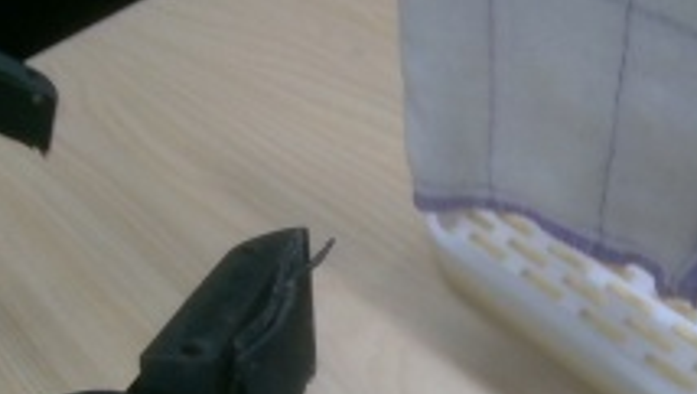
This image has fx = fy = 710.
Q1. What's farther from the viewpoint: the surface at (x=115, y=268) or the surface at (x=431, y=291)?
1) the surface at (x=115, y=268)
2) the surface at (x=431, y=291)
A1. 1)

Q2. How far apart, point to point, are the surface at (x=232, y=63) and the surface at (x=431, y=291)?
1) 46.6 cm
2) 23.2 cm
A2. 2)

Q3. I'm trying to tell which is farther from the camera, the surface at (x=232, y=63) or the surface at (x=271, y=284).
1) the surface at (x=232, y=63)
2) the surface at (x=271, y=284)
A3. 1)

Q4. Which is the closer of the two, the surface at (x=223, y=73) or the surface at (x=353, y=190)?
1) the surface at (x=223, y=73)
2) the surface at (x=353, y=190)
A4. 2)

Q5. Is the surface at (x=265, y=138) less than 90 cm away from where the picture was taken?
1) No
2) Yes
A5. 2)

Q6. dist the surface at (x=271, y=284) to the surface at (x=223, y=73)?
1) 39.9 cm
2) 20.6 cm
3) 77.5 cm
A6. 1)

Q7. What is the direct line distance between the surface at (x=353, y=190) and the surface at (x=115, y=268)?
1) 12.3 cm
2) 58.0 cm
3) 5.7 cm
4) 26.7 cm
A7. 1)

